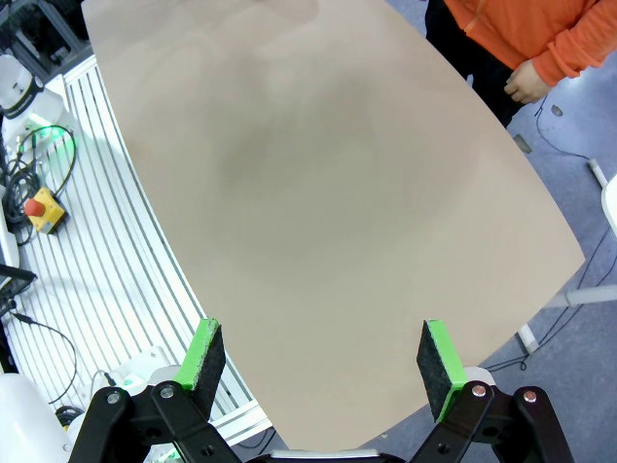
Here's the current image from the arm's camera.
Operator: What's the distance from my viewpoint to the surface at (93, 336)? Use cm. Roughly is fine.
Robot: About 63 cm
Operator: How much depth separates the surface at (288, 64) from the surface at (560, 84)? Use cm. Roughly is fine.
Robot: About 106 cm
Operator: The surface at (307, 345) — depth? Use cm. Roughly is fine.
Robot: About 48 cm
Operator: How far off is the surface at (434, 95) from whoever took this picture? Use cm. Roughly is fine.
Robot: About 57 cm
Operator: What's the distance from my viewpoint to the surface at (278, 413)? Use cm. Roughly is fine.
Robot: About 46 cm
